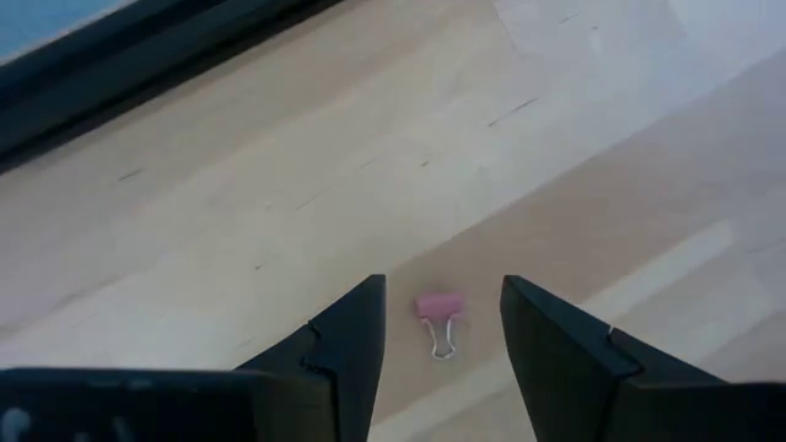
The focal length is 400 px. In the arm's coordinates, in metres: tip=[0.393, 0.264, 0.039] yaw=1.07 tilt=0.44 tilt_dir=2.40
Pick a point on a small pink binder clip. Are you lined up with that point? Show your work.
Small pink binder clip: pixel (440, 306)
Going straight down, the gripper lands at: (411, 283)
Offset right in the picture ≈ 0.011 m
Offset up in the picture ≈ -0.009 m
Picture right, in the arm's axes = (cos(yaw), sin(yaw)) = (cos(1.07), sin(1.07)) = (0.480, 0.877)
Picture up, in the arm's axes = (-sin(yaw), cos(yaw)) = (-0.877, 0.480)
Move = offset right * picture right + offset up * picture up = 0.011 * (0.480, 0.877) + (-0.009) * (-0.877, 0.480) = (0.013, 0.005) m
New position = tip + move = (0.393, 0.264) + (0.013, 0.005) = (0.406, 0.269) m
Length of the move = sqrt(0.013^2 + 0.005^2) = 0.014 m
Lined up (within 0.02 m)? 0.014 < 0.02, so yes
